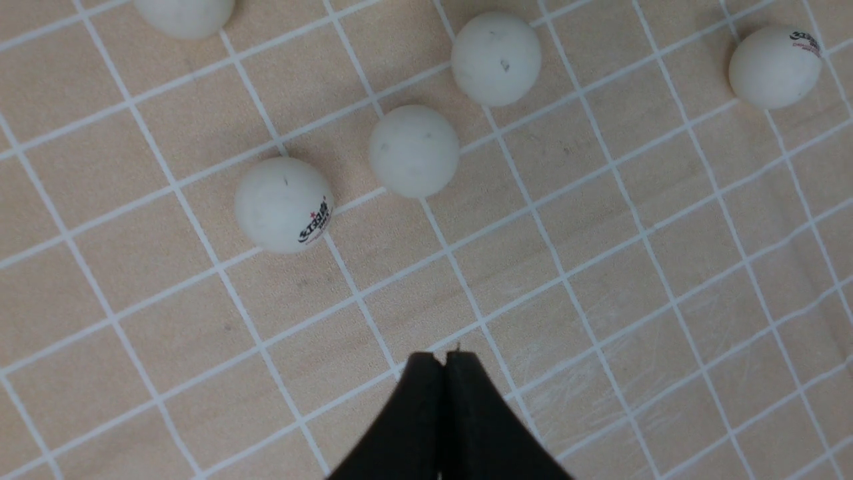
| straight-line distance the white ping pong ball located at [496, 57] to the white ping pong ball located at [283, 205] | 4 inches |
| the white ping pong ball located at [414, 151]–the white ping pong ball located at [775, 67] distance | 7 inches |
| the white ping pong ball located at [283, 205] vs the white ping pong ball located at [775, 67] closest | The white ping pong ball located at [283, 205] |
